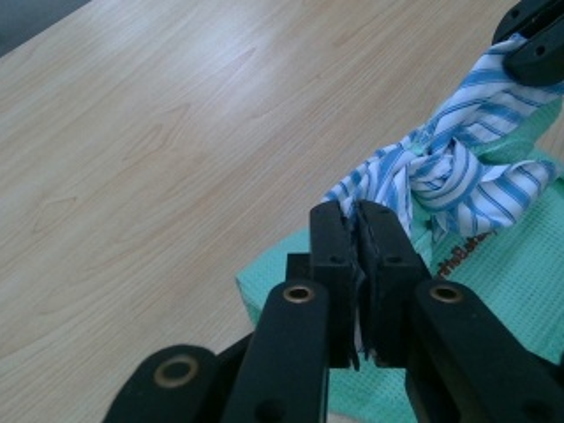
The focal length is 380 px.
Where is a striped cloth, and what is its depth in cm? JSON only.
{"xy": [474, 196], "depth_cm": 14.0}
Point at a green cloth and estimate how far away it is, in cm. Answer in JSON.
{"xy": [540, 268], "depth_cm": 18.7}
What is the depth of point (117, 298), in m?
0.207
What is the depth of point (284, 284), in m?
0.076
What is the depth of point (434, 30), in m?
0.290
